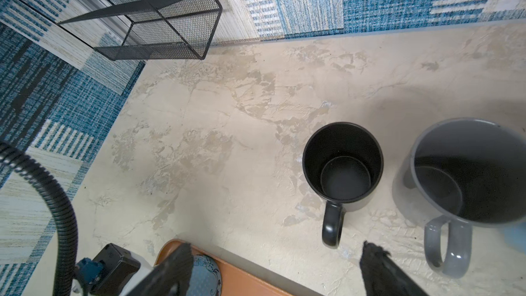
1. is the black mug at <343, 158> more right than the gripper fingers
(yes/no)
Yes
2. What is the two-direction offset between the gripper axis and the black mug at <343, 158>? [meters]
Right: 0.103 meters; down: 0.064 meters
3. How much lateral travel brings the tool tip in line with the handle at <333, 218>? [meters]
Right: 0.060 meters
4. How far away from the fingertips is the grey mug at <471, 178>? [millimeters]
245 millimeters
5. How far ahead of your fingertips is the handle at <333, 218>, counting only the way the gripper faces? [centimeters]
8.7 centimeters
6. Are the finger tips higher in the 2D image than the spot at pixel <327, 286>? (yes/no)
Yes
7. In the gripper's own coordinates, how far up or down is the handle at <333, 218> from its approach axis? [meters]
Down: 0.067 meters
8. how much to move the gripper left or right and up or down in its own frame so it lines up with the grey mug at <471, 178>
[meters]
Right: 0.214 meters; down: 0.039 meters
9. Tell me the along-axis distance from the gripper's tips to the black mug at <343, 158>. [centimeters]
19.4 centimeters
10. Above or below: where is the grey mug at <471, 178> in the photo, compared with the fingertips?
Above
